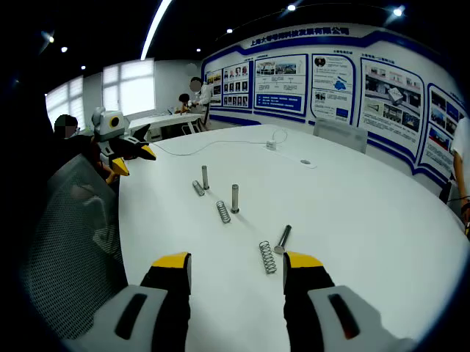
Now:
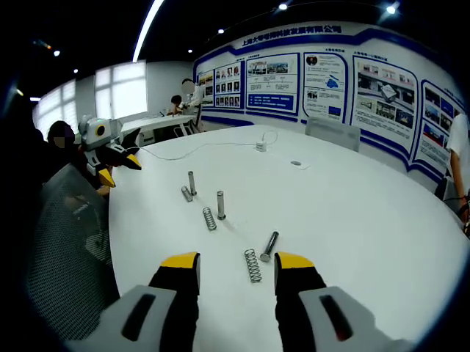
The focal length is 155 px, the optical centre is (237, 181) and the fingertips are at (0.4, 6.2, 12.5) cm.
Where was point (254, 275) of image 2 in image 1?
[269, 266]
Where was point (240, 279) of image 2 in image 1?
[254, 270]
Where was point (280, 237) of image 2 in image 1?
[292, 231]
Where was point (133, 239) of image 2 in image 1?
[144, 231]
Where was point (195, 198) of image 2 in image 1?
[207, 192]
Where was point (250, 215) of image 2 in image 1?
[263, 210]
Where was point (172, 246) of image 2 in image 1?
[184, 238]
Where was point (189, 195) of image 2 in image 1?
[200, 189]
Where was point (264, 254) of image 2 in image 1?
[278, 246]
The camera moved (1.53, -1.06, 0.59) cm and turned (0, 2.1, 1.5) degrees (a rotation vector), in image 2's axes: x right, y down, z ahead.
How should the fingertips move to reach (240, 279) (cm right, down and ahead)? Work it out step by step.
In image 1: (254, 270)
Lens distortion: too large to triangulate
Estimated depth ≈ 18.2 cm
Right of the camera ≈ 0.4 cm
Down from the camera ≈ 13.3 cm
Offset = (right, down, depth) - fingertips = (0.4, 13.3, 18.2) - (0.4, 6.2, 12.5) = (0.0, 7.1, 5.7) cm
Between the fingers? no
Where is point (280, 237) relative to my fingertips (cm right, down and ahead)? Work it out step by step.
In image 1: (292, 231)
Lens distortion: small
Without the rotation = (292, 231) rotated by (0, -2.1, -1.5) degrees = (287, 229)
Shift in y = 229 - 237 = -8 px, too small to triangulate
Estimated depth ≈ 24.7 cm
Right of the camera ≈ 7.3 cm
Down from the camera ≈ 9.6 cm
Offset = (right, down, depth) - fingertips = (7.3, 9.6, 24.7) - (0.4, 6.2, 12.5) = (6.9, 3.4, 12.2) cm
Between the fingers? no
